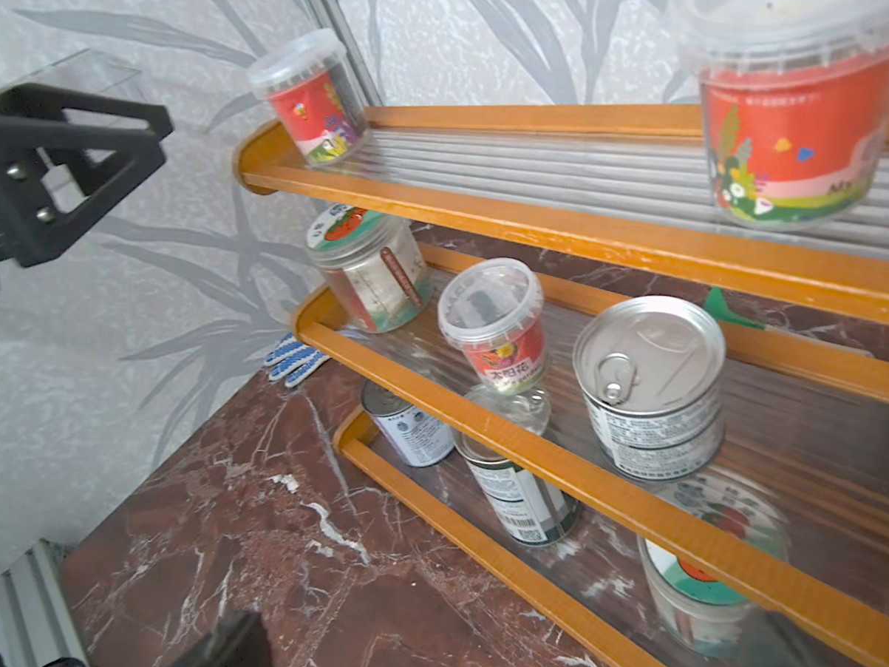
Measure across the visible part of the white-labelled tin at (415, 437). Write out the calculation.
Actual size ≈ 9.4 cm
Edge pixels: (363, 407), (446, 455)
Apparent size = √((446 - 363)² + (455 - 407)²) = 96 px
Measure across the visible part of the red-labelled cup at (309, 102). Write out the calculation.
Actual size ≈ 5.5 cm
Edge pixels: (280, 119), (352, 80)
Apparent size = √((352 - 280)² + (119 - 80)²) = 82 px
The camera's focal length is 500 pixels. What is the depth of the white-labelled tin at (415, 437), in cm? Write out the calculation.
Depth = focal length × actual size / apparent size = 500 × 9.4 / 96 = 49.0 cm
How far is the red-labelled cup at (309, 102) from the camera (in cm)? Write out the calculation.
Depth = focal length × actual size / apparent size = 500 × 5.5 / 82 = 33.5 cm
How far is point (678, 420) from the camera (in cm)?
23.6
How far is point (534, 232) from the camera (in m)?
0.218
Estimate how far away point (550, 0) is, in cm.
55.6
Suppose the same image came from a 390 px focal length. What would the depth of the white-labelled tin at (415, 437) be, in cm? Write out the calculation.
Depth = focal length × actual size / apparent size = 390 × 9.4 / 96 = 38.2 cm
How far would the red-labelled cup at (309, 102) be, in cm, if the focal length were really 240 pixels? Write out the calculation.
Depth = focal length × actual size / apparent size = 240 × 5.5 / 82 = 16.1 cm
